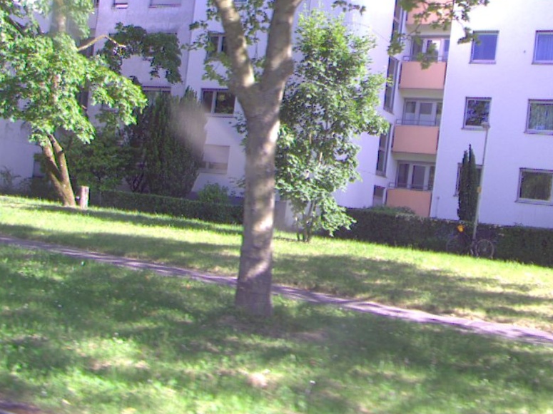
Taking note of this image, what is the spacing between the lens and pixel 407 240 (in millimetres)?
25252

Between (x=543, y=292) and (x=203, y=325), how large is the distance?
30.7 ft

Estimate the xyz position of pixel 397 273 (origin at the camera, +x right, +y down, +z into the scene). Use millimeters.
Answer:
(2794, 1462, 15880)

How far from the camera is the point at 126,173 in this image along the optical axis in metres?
34.5

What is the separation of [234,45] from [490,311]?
6875 millimetres

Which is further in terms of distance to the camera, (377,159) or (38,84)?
(377,159)

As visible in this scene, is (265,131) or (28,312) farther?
(265,131)

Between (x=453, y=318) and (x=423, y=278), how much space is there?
371 cm

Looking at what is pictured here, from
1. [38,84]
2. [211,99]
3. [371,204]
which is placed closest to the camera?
[38,84]

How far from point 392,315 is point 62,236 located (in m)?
9.46

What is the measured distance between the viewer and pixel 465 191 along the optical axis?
2559cm

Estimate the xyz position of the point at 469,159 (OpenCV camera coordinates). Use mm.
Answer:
(7246, -1695, 25696)

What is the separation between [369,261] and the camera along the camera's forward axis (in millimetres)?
17561

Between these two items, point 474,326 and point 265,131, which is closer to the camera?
point 265,131

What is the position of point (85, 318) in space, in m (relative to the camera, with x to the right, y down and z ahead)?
(-1.92, 1.10, 7.49)

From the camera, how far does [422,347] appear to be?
8.29 metres

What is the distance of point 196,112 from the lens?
32777mm

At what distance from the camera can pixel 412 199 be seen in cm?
3039

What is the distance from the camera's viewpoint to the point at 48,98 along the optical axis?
22934mm

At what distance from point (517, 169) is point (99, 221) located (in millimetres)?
16344

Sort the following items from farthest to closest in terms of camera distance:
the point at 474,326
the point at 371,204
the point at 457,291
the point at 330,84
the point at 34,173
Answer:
the point at 34,173 > the point at 371,204 > the point at 330,84 > the point at 457,291 > the point at 474,326

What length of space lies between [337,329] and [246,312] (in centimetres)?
121

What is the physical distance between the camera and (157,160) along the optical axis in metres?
32.6
